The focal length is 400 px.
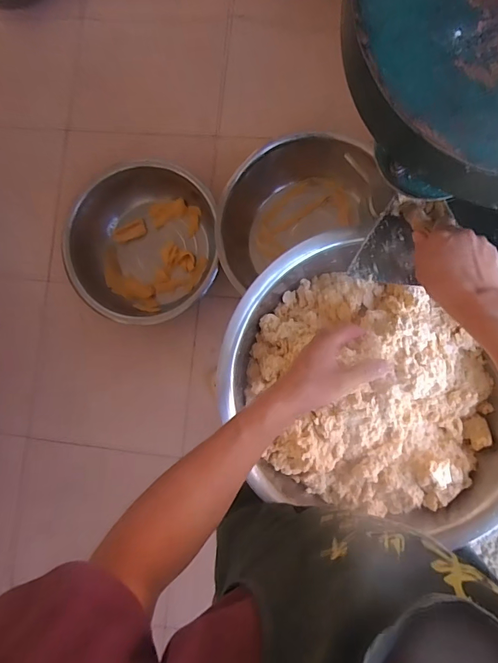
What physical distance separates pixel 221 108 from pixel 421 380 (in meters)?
1.365

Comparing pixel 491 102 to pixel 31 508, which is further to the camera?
pixel 31 508

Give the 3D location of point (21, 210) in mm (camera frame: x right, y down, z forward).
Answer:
(-876, -465, 1551)

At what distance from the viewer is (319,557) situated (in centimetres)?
36.5

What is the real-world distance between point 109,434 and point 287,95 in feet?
4.762

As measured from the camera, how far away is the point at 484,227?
0.833m

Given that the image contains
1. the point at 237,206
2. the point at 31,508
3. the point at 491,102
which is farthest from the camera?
the point at 31,508

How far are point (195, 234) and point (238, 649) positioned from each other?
1.330 meters

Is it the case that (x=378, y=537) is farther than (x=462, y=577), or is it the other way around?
(x=378, y=537)

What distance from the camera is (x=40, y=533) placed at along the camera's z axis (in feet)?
4.790

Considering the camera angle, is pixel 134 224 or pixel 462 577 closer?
pixel 462 577

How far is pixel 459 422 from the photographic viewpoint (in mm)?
605

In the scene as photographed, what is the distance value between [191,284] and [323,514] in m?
1.090

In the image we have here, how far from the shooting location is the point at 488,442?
1.941 feet

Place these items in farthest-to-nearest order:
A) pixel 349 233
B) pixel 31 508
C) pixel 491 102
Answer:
pixel 31 508
pixel 349 233
pixel 491 102

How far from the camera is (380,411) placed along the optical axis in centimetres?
56.4

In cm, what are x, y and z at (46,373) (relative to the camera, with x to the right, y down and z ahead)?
(-74.7, 15.6, 148.7)

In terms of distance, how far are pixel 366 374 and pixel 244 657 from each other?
10.89 inches

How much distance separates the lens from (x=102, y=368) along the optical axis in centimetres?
160.8

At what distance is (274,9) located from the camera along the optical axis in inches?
54.68

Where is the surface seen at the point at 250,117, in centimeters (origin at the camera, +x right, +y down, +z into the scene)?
(0.5, -79.4, 149.2)

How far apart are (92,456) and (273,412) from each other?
1388 mm

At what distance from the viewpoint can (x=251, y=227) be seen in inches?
55.11
